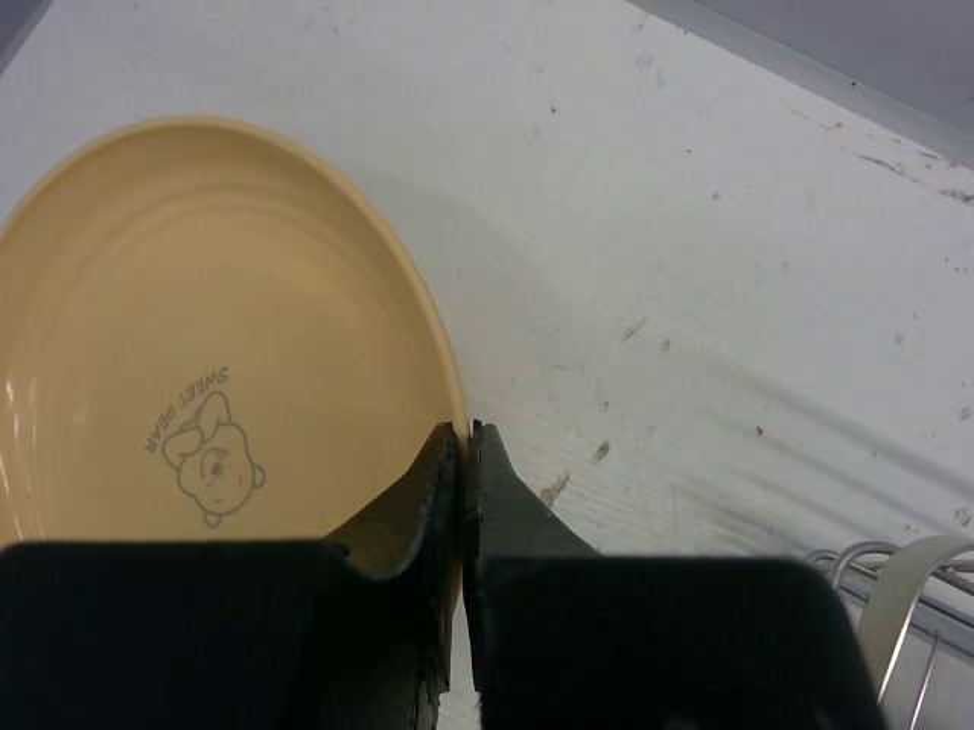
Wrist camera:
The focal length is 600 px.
> For someone facing the lens head-on, which arm, left or right, would have to reach across their body to touch the faint bear emblem?
left
> If the photo were mistakenly rotated 180 degrees and then flipped left-to-right, which side of centre would the faint bear emblem be on, left or right?
left
